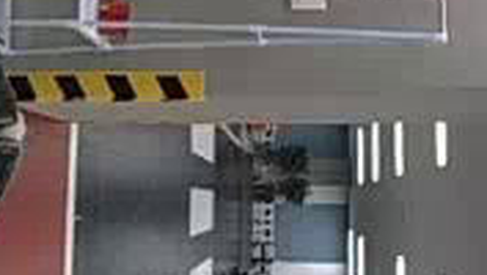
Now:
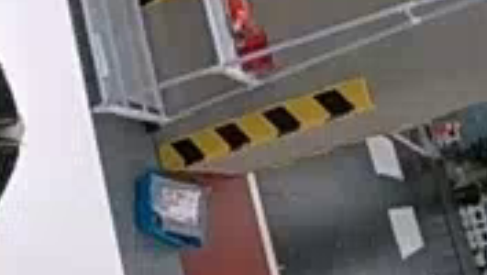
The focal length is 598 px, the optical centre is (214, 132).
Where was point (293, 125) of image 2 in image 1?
[128, 95]
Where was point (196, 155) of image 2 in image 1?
[28, 93]
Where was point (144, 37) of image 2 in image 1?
out of view
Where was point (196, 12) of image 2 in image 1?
out of view
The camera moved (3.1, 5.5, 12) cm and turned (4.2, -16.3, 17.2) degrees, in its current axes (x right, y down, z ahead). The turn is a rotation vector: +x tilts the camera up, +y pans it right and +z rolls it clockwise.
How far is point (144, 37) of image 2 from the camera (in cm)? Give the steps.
Match in image 1: out of view, so can't triangulate
Estimated depth ≈ 224.7 cm
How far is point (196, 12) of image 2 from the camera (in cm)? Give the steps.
Match in image 1: out of view, so can't triangulate
Estimated depth ≈ 219.8 cm
